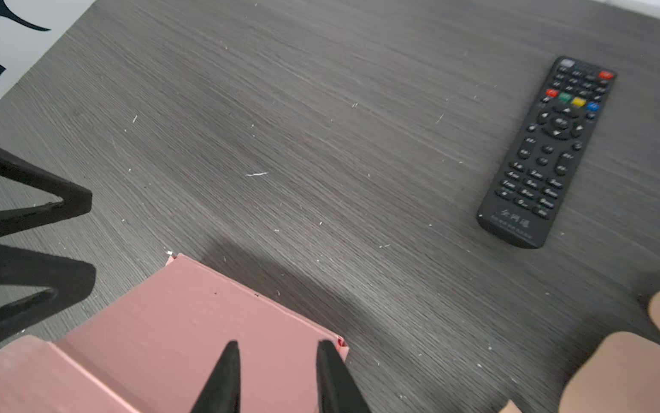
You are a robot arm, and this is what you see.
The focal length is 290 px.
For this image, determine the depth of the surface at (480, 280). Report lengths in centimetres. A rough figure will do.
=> The camera is 25 cm from the surface at (480, 280).
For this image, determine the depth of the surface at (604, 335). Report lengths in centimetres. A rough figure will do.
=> The camera is 24 cm from the surface at (604, 335).
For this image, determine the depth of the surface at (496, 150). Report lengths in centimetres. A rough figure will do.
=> The camera is 28 cm from the surface at (496, 150).
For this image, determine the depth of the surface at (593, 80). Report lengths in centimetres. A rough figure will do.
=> The camera is 28 cm from the surface at (593, 80).
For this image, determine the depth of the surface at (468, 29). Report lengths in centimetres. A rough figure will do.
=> The camera is 33 cm from the surface at (468, 29).
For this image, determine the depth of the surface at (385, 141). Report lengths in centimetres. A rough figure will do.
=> The camera is 29 cm from the surface at (385, 141).
